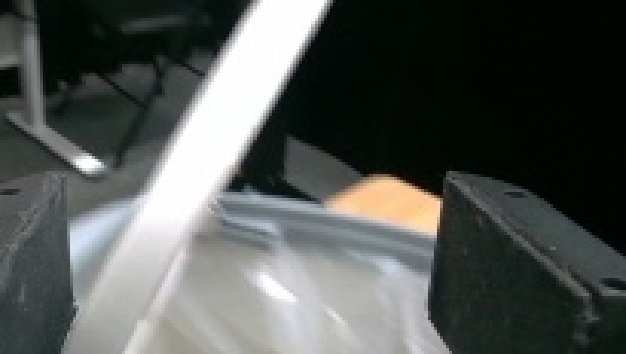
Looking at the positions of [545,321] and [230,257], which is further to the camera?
[230,257]

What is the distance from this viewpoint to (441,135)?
4.976 feet

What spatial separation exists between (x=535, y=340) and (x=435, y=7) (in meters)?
1.44

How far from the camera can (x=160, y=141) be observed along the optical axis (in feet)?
7.25

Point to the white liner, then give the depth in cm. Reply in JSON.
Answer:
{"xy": [355, 343], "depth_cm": 26.0}

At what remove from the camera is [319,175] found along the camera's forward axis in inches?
75.76

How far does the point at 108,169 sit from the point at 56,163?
18.2cm

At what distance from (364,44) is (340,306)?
1.41 metres

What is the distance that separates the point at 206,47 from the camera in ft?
7.39

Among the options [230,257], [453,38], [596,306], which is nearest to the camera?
[596,306]

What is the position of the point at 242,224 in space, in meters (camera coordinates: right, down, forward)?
(-0.027, 0.018, 0.251)

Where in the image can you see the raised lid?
(233,132)

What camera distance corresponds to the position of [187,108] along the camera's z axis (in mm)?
2448

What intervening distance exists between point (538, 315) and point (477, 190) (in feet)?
0.08

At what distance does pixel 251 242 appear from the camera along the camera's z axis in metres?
0.25

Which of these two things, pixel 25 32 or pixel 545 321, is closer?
pixel 545 321

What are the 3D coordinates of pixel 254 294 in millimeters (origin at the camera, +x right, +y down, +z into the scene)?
(-23, 47, 262)

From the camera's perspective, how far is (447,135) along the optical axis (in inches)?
59.16

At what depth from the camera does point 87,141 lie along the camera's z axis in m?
2.15
